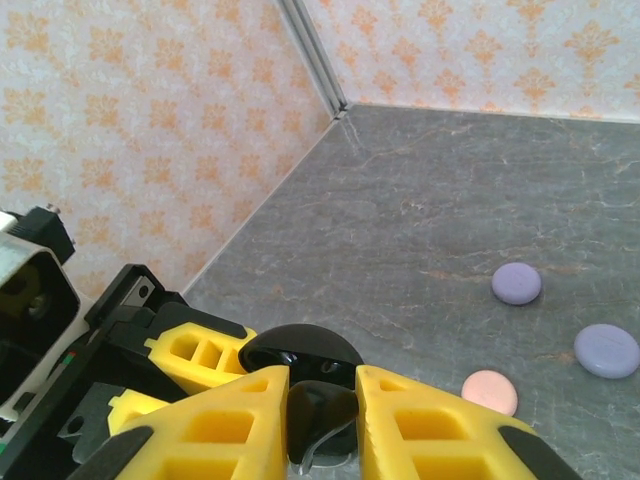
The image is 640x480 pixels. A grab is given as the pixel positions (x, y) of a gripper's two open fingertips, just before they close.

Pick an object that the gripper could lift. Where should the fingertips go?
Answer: [[482, 290], [551, 285]]

